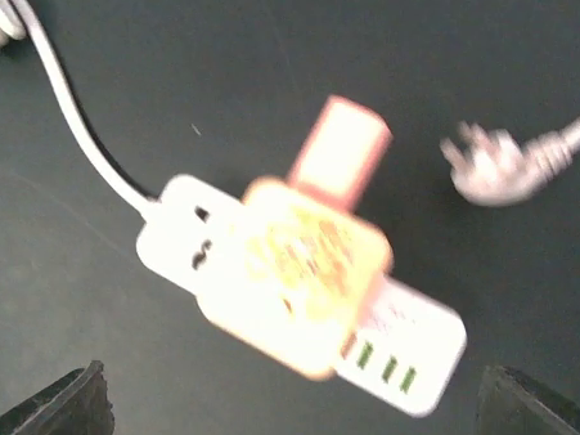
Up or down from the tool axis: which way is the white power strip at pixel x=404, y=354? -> It's down.
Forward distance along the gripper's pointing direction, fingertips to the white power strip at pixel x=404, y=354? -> Looks like 4.4 inches.
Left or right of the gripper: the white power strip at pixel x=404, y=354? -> I'm going with right.
